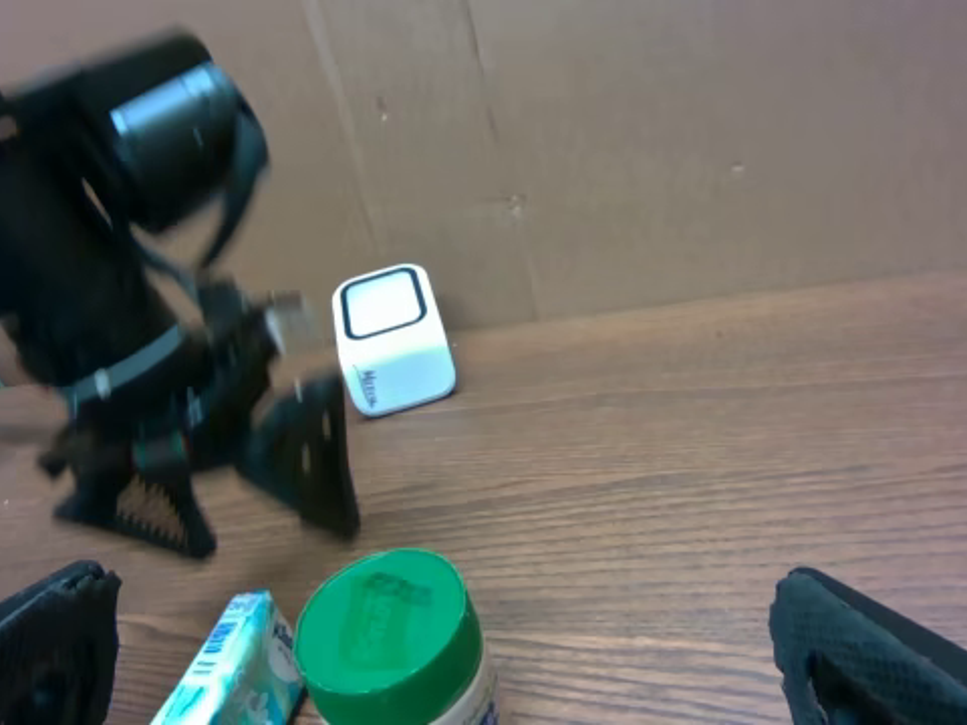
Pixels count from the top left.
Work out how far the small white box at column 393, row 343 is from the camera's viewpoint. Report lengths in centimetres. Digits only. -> 53.3
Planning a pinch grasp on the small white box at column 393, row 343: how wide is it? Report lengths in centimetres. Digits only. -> 8.8
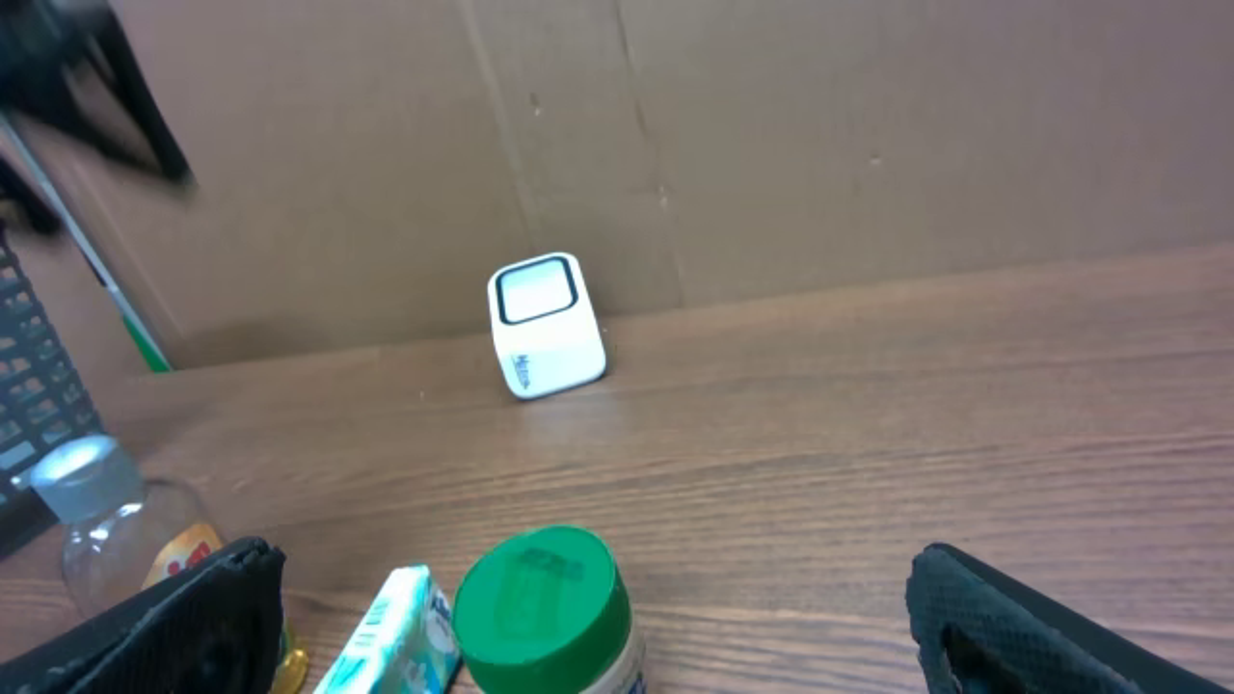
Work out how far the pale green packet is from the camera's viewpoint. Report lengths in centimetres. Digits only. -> 27.5
